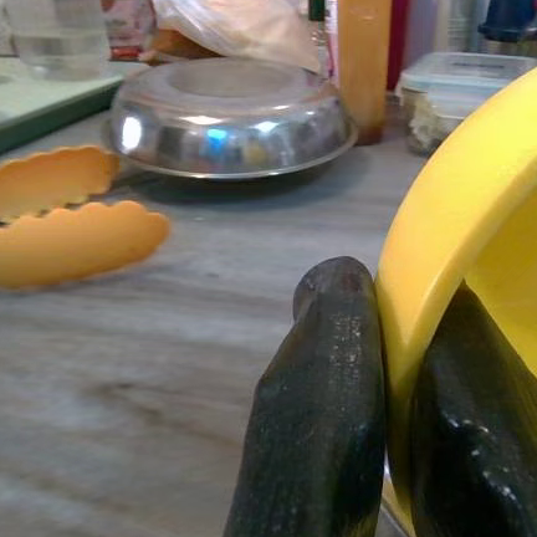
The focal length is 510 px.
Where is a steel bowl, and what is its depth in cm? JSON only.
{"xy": [220, 118], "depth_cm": 28.1}
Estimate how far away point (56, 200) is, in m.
0.278
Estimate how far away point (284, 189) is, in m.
0.306
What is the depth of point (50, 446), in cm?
14.3
